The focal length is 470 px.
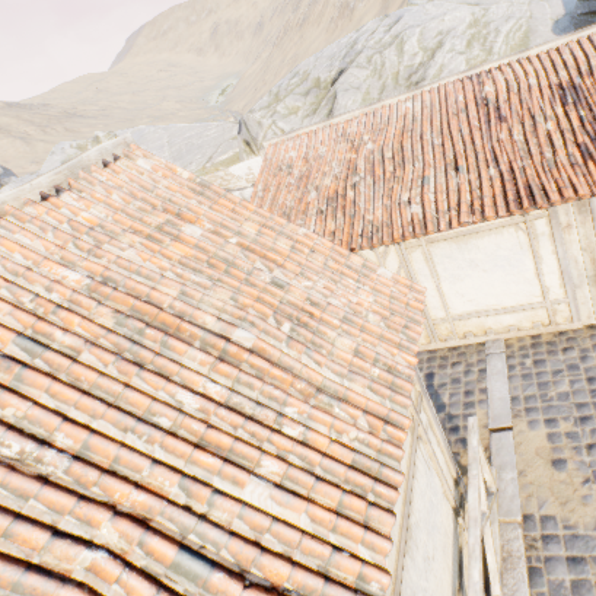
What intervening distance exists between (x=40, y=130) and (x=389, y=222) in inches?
3531

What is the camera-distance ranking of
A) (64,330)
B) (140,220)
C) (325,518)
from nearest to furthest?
(325,518)
(64,330)
(140,220)

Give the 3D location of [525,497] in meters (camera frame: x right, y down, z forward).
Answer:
(3.08, 2.64, 6.38)

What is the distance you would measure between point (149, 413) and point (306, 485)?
1261mm

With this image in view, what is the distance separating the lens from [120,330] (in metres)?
4.13

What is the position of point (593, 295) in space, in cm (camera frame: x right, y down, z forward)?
(518, -5, 767)

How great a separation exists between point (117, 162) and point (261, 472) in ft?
13.2

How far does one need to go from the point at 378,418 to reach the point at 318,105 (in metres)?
17.6

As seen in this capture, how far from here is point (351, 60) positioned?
19.8m

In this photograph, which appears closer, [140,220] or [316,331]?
[316,331]

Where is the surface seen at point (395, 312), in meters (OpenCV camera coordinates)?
(1.17, 0.15, 5.49)

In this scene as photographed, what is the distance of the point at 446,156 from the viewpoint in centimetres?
776

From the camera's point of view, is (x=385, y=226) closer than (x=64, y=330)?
No

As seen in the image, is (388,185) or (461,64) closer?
(388,185)

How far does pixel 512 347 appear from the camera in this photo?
8.57 m

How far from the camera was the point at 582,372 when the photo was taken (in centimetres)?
744

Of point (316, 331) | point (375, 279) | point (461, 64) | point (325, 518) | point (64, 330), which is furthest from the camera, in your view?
point (461, 64)

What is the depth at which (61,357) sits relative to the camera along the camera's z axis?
12.2ft

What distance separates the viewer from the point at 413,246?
8275mm

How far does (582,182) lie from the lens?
6000 millimetres

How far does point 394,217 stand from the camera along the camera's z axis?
7.52m

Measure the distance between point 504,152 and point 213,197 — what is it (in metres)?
4.76

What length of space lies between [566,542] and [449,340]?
13.4 feet
